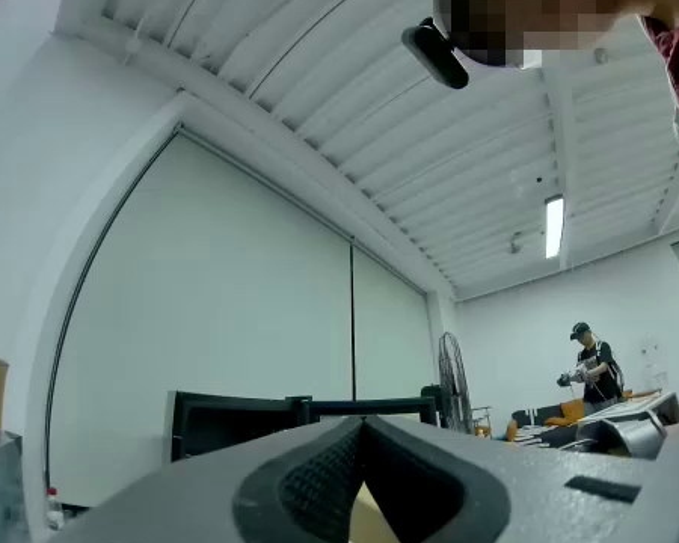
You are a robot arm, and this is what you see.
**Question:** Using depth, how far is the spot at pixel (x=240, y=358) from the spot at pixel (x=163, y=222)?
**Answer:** 2.8 ft

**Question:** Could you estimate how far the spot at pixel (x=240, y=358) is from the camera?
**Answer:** 3.8 ft

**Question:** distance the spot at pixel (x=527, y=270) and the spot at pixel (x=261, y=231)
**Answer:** 13.6 ft

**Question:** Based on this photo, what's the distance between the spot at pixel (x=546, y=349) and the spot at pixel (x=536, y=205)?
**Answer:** 7.7 ft

